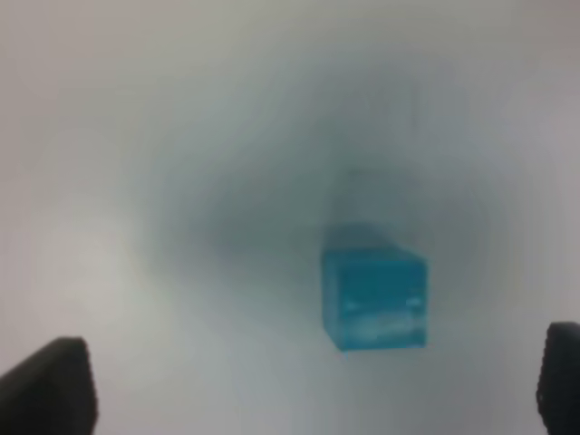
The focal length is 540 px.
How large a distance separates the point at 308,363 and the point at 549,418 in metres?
0.173

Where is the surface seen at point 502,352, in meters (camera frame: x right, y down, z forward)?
(0.114, 0.070, 0.292)

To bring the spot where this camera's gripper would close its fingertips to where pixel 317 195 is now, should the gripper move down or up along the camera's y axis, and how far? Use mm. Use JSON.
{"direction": "up", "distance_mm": 44}

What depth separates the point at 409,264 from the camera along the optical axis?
0.247 metres

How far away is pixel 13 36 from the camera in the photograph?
0.843 feet

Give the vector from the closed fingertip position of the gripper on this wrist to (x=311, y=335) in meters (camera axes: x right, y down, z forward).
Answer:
(0.007, 0.028, 0.160)

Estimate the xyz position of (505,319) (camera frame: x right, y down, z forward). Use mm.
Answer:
(115, 52, 292)

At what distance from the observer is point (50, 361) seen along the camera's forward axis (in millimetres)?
103

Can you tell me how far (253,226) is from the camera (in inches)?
10.81

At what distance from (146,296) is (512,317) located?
0.625ft

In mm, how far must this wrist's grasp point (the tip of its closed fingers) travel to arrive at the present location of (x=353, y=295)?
128

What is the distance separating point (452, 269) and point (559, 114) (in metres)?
0.100

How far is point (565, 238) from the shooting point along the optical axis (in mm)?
294

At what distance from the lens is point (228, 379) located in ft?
0.900

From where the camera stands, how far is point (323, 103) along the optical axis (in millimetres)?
278

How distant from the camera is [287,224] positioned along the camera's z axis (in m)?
0.277

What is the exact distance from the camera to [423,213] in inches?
11.28

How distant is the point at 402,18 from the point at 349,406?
201 mm

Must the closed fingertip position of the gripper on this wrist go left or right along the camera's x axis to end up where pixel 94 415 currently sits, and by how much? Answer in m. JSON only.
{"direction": "left", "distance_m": 0.047}

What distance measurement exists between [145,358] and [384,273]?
0.123 meters

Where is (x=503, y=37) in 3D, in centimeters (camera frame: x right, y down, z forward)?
(11.3, -9.6, 28.9)
